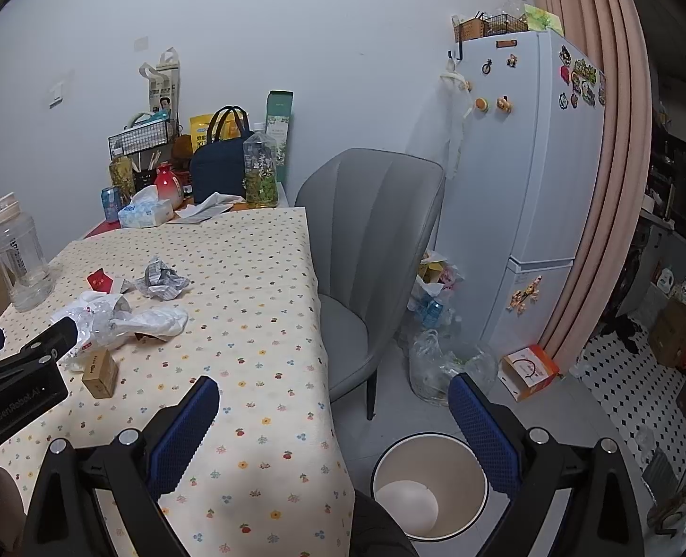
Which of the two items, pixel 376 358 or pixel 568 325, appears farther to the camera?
pixel 568 325

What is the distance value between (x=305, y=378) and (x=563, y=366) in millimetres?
1418

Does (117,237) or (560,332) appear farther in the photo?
(560,332)

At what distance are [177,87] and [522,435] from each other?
1254 mm

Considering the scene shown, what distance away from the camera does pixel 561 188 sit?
763 mm

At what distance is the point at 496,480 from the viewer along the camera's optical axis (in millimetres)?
62

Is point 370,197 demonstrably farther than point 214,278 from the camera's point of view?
Yes

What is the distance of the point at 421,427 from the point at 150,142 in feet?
4.715

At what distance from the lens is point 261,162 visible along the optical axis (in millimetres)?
667

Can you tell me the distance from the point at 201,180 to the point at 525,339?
4.719 feet

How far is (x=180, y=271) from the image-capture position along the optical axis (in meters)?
0.434

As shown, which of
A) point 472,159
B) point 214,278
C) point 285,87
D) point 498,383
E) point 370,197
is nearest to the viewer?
point 214,278

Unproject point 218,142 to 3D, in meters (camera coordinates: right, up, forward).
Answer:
(-0.351, 0.392, 0.711)

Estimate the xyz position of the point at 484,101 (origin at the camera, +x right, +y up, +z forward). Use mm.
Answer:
(531, 662, 840)

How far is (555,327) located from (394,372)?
0.834m

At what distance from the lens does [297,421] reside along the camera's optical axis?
22.7 cm

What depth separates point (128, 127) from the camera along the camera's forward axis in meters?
0.766

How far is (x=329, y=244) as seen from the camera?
2.863ft

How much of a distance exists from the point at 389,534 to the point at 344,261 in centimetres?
70.4

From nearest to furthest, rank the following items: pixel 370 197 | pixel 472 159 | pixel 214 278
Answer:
1. pixel 214 278
2. pixel 370 197
3. pixel 472 159

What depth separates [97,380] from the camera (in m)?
0.197

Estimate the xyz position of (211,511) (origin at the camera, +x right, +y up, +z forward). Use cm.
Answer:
(-9.5, -16.9, 14.4)

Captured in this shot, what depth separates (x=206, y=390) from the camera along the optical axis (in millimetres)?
93
